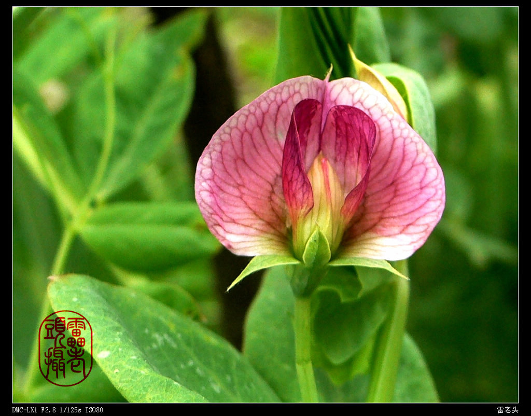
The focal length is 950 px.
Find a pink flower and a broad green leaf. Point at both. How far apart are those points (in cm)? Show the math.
Pink flower: pixel (321, 174), depth ≈ 10.7 cm
Broad green leaf: pixel (156, 346), depth ≈ 11.4 cm
Difference in the image plane ≈ 2.8 cm
Depth difference = 11.4 - 10.7 = 0.7 cm
Distance = √(difference in the image plane² + depth difference²) = √(2.8² + 0.7²) = 2.9 cm
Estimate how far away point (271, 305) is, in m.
0.131
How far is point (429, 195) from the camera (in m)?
0.104
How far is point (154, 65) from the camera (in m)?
0.162
